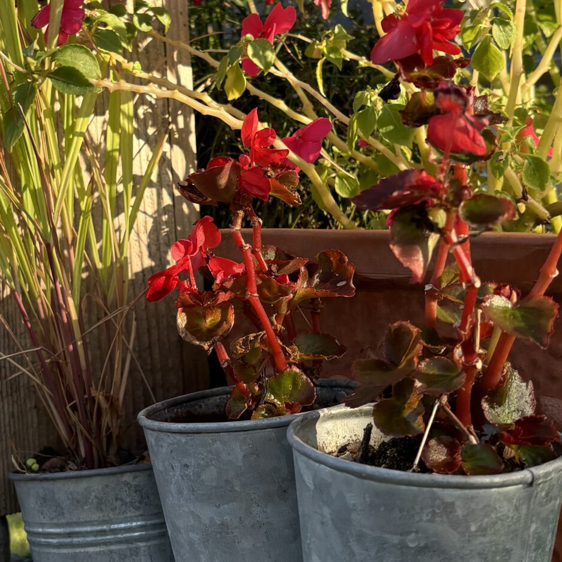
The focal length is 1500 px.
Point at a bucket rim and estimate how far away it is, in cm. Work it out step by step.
Position in the image: (428, 478)
Endpoints: (290, 445), (560, 472)
Apparent size = √((560 − 290)² + (472 − 445)²) = 271 px
Real size ≈ 9.3 cm
Distance = focal length × real size / apparent size = 1500 × 9.3 / 271 = 51.5 cm
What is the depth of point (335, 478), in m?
0.527
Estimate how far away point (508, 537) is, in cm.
51.8
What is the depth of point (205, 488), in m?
0.606
